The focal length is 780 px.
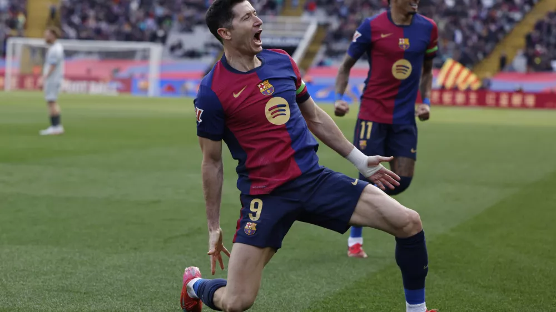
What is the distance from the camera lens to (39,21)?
53.8 meters

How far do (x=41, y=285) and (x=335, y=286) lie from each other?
84.0 inches

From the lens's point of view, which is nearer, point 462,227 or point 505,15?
point 462,227

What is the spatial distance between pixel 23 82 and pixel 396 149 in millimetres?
40625

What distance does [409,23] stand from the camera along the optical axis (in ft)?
23.7

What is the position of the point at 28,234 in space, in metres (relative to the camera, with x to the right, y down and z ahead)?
(-2.34, 0.73, 7.27)

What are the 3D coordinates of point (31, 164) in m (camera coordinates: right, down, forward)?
(-3.95, 0.13, 12.41)

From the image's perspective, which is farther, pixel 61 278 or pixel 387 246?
pixel 387 246

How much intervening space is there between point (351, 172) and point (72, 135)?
25.5 feet

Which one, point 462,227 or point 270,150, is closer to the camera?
point 270,150

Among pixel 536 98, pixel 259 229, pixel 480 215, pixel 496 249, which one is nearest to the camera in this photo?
pixel 259 229

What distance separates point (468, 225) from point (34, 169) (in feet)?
22.1

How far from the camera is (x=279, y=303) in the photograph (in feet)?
17.3

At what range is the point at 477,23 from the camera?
4312 centimetres

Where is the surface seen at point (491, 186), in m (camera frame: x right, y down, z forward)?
(3.08, 0.44, 11.20)

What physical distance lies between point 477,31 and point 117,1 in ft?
81.8

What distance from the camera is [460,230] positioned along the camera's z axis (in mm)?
7988

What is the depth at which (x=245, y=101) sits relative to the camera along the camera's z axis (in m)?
4.43

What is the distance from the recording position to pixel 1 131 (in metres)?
17.8

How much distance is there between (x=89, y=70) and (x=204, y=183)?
4169 cm

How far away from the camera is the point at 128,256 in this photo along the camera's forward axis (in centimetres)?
650

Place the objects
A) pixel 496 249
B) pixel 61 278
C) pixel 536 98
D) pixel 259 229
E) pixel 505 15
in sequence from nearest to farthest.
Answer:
1. pixel 259 229
2. pixel 61 278
3. pixel 496 249
4. pixel 536 98
5. pixel 505 15

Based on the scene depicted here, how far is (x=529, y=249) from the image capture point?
7043 millimetres
